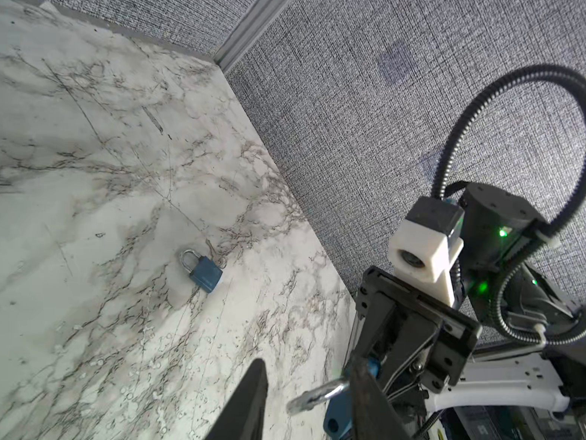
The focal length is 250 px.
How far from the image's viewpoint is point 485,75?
0.511 meters

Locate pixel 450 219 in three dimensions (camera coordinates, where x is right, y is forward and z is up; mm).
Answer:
(103, 159, 0)

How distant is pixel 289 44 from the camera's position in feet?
2.101

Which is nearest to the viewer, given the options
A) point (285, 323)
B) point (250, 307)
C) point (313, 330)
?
point (250, 307)

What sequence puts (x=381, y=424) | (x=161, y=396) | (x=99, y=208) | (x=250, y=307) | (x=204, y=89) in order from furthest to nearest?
1. (x=204, y=89)
2. (x=250, y=307)
3. (x=99, y=208)
4. (x=161, y=396)
5. (x=381, y=424)

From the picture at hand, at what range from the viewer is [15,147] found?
0.262m

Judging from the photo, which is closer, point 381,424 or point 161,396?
point 381,424

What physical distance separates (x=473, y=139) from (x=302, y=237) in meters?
0.441

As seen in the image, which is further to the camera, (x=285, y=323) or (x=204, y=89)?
(x=204, y=89)

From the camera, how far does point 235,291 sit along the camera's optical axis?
391 millimetres

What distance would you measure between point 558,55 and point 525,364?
1.753 feet

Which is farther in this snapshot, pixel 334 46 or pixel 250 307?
pixel 334 46

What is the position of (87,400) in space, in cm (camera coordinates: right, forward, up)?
(-17.4, 22.0, -14.3)

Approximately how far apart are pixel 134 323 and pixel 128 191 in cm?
15.3

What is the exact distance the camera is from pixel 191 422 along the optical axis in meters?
0.269

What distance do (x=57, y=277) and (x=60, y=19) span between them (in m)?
0.335

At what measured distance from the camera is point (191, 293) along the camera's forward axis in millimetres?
334

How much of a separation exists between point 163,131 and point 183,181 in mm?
85

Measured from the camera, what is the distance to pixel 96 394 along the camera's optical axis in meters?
0.225

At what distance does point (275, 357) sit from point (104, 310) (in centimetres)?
24.1

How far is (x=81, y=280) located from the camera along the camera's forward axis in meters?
0.253

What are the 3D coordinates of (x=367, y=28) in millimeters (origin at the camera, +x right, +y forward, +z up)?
(169, 569, 402)

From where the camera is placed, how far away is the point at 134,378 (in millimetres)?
250
